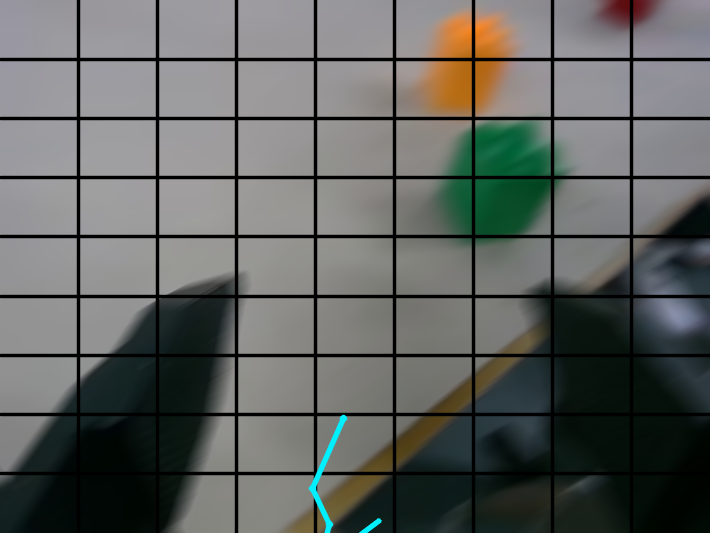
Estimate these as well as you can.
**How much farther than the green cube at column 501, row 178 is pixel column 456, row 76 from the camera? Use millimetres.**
63mm

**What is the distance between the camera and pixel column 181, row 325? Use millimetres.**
70mm

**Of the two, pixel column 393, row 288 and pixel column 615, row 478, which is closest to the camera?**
pixel column 615, row 478

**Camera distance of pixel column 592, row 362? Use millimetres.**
78mm

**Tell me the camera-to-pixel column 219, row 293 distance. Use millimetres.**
91mm

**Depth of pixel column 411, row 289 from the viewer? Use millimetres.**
167mm

